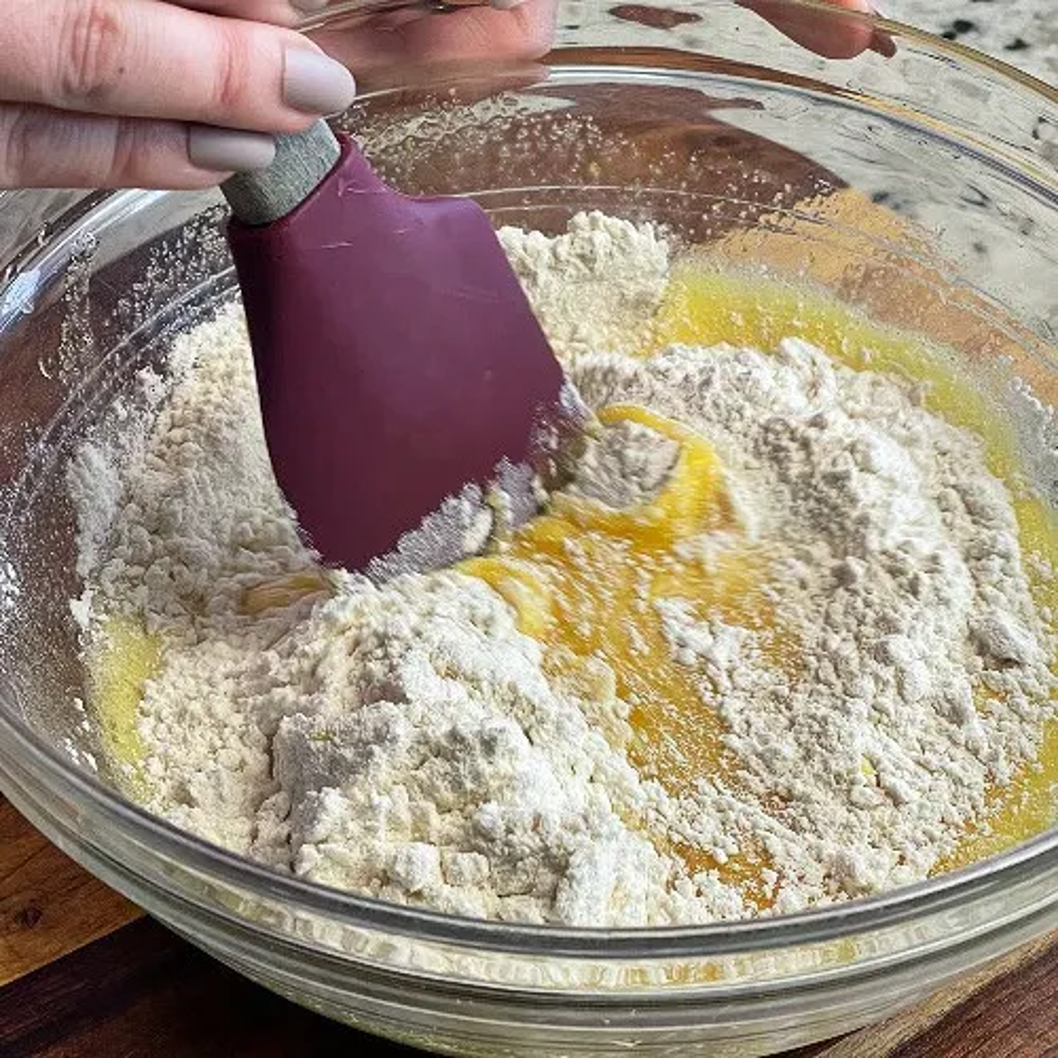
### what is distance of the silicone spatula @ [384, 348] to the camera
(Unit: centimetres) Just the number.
44.8

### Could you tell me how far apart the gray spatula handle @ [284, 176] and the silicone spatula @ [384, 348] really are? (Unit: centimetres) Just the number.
4.2

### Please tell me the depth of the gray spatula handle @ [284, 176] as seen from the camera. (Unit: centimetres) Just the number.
42.5

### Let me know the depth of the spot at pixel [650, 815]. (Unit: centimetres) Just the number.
40.7

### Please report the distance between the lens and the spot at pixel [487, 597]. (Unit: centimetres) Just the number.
44.0

